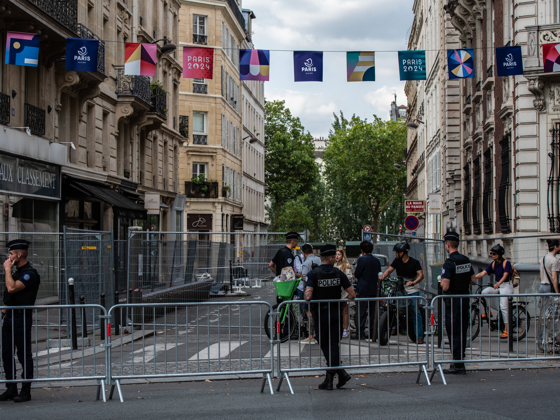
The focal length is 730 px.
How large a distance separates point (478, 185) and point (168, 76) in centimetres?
1868

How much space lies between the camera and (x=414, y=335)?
12490mm

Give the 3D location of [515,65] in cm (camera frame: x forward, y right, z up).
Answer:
(1610, 521, 321)

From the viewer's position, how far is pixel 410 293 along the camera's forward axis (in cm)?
1263

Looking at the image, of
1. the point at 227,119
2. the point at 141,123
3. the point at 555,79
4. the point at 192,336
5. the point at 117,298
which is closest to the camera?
the point at 192,336

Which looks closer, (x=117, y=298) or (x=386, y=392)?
(x=386, y=392)

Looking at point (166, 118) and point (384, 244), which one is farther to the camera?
point (166, 118)

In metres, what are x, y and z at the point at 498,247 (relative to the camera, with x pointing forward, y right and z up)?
(13.03, 3.92, -0.66)

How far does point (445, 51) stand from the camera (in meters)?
32.8

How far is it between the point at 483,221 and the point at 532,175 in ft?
18.5

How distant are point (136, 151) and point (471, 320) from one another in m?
22.3

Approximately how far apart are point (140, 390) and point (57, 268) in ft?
19.4

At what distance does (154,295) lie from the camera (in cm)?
1424

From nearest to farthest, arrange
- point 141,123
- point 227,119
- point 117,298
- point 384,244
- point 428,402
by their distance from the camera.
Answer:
point 428,402
point 117,298
point 384,244
point 141,123
point 227,119

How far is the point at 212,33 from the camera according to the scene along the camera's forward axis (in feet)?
164

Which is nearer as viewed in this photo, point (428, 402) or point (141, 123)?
point (428, 402)

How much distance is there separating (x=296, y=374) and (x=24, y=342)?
3.53m

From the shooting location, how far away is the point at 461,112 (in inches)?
1108

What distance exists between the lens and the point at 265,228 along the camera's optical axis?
76.1 m

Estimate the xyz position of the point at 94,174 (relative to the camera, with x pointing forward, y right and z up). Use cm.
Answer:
(2537, -644, 125)

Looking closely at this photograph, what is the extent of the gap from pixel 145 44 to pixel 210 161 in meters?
32.5

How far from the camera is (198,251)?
1466cm

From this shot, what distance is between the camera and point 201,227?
49.2 meters
